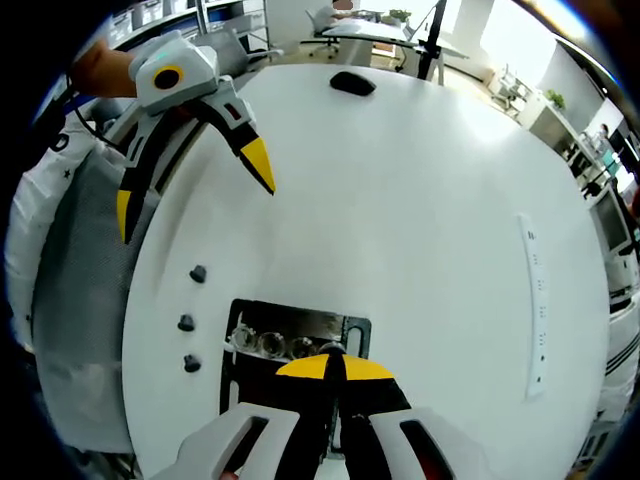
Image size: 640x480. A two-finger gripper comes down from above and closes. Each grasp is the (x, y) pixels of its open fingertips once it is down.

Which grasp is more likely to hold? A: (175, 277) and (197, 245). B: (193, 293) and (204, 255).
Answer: B

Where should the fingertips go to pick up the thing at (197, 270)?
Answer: [[188, 275], [212, 274]]

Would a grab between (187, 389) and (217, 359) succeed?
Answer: No

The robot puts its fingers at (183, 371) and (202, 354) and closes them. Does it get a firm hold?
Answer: Yes

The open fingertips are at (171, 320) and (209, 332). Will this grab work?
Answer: Yes

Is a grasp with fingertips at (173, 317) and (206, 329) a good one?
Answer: Yes

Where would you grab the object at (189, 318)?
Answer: [[188, 341], [189, 306]]

